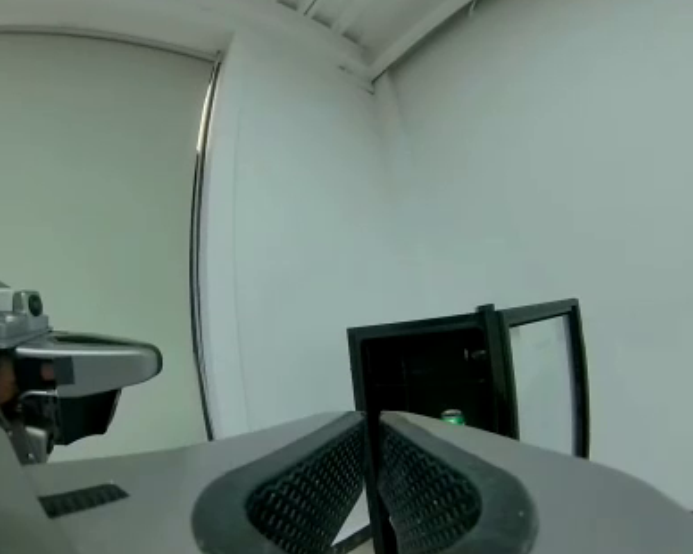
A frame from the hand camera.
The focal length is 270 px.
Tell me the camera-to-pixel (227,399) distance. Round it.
Approximately 86 centimetres.
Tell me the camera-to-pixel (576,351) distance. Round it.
Approximately 62 centimetres.
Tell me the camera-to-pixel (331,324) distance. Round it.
Approximately 118 centimetres.
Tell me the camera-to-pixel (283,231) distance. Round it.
Approximately 114 centimetres.
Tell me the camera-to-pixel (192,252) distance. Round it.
Approximately 110 centimetres.
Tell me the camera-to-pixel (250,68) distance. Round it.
Approximately 117 centimetres.
